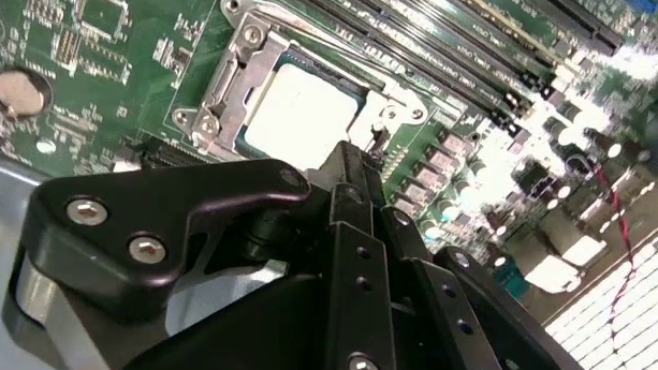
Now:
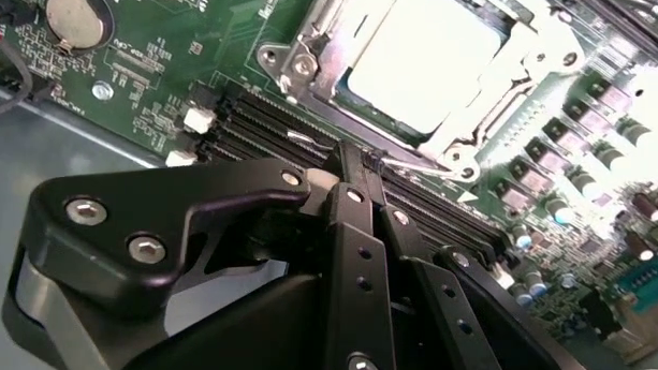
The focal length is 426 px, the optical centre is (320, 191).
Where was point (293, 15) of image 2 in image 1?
[198, 86]
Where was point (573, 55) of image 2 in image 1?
[419, 111]
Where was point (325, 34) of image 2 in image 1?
[222, 102]
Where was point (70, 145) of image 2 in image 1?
[19, 191]
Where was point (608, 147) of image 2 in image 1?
[459, 178]
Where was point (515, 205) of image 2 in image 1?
hidden
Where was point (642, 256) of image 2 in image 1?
[496, 263]
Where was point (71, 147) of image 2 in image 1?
[20, 192]
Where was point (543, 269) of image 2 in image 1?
hidden
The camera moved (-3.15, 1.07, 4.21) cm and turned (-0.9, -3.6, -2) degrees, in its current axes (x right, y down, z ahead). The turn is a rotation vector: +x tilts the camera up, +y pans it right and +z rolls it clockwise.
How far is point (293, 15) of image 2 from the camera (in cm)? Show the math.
Same point in image 1: (198, 86)
Lens distortion: small
Corrected for the turn = (198, 86) rotated by (0.9, 3.6, 2) degrees = (230, 77)
Shift in x = 230 - 293 = -63 px
Pixels from centre = 230 - 320 = -90 px
Depth = (focal length × move right - pixels from centre × move ahead) / shift = (426 × (-3.15) - (-90) × 4.21) / (-63) = (-1341.9 - (-378.9)) / (-63) = -963 / (-63) = 15.3 cm
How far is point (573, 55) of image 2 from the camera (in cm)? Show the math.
Same point in image 1: (419, 111)
Lens distortion: small
Corrected for the turn = (419, 111) rotated by (0.9, 3.6, 2) degrees = (451, 107)
Shift in x = 451 - 573 = -122 px
Pixels from centre = 451 - 320 = 131 px
Depth = (focal length × move right - pixels from centre × move ahead) / shift = (426 × (-3.15) - 131 × 4.21) / (-122) = (-1341.9 - 551.51) / (-122) = -1893.41 / (-122) = 15.5 cm
